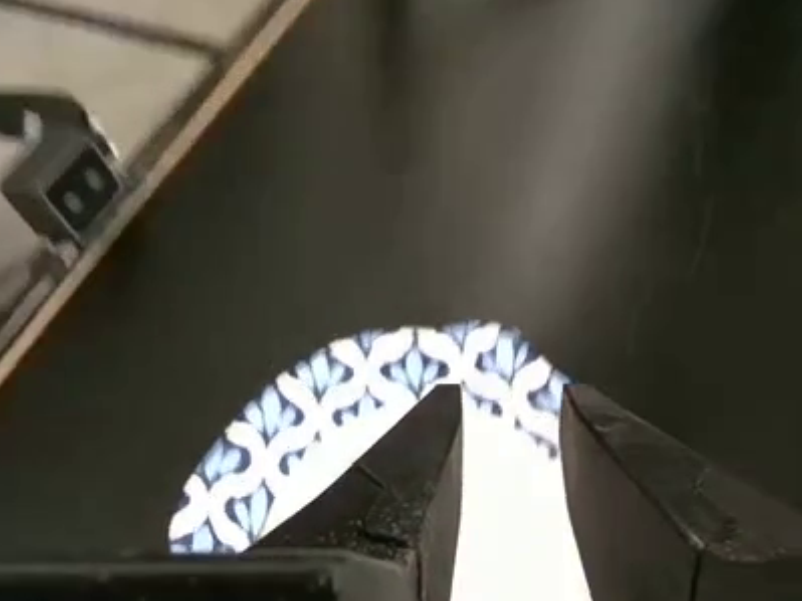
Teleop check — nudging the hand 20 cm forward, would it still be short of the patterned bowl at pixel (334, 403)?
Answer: No
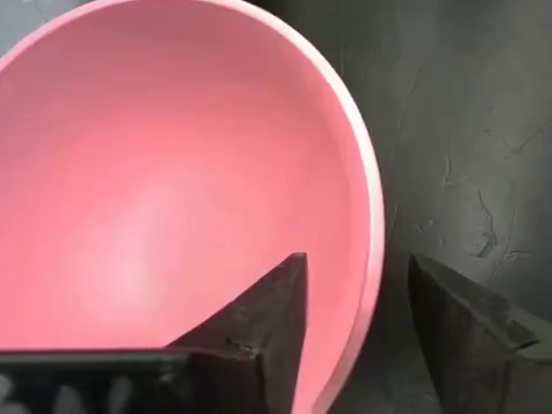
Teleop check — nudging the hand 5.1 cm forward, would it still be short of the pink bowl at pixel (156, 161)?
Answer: Yes
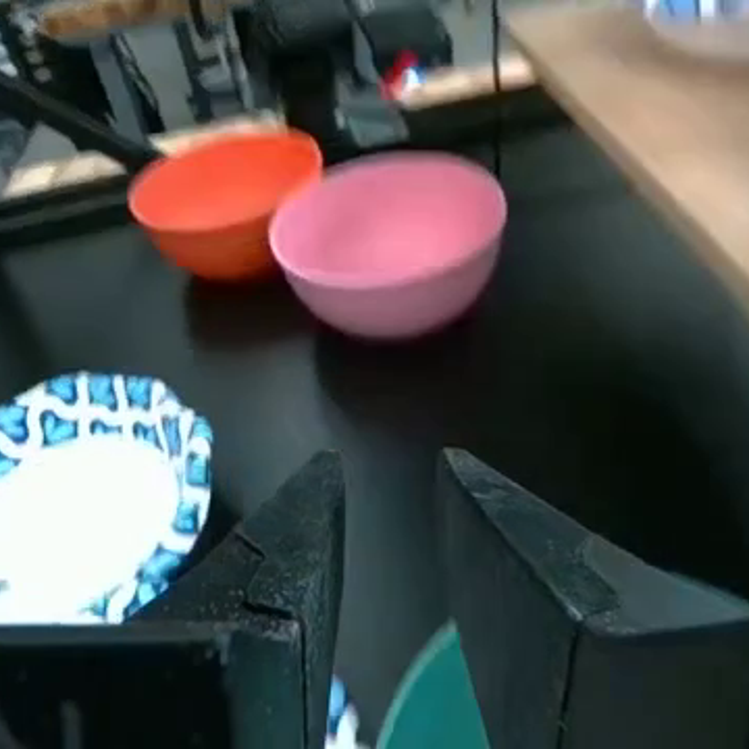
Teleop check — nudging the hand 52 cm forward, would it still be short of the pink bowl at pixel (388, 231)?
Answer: No
